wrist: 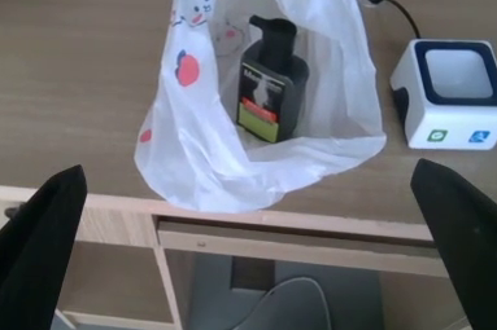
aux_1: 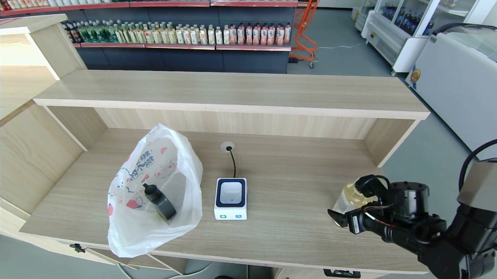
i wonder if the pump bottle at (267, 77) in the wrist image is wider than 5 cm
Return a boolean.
true
